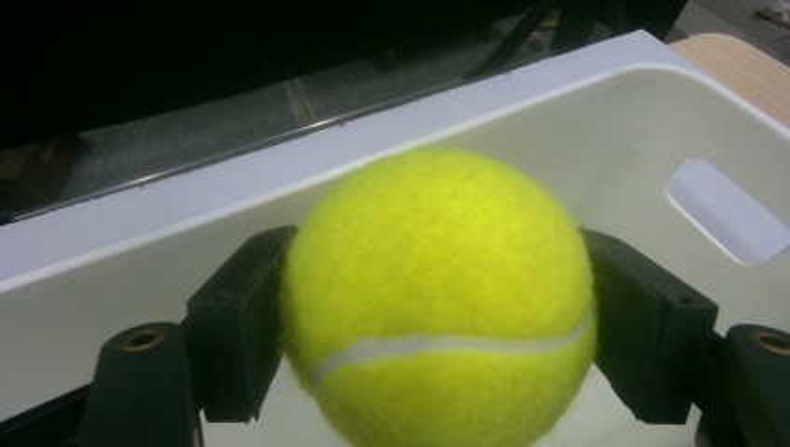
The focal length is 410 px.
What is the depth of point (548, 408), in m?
0.07
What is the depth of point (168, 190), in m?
0.23
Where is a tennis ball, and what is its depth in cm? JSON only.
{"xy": [436, 302], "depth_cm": 6.6}
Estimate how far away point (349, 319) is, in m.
0.07
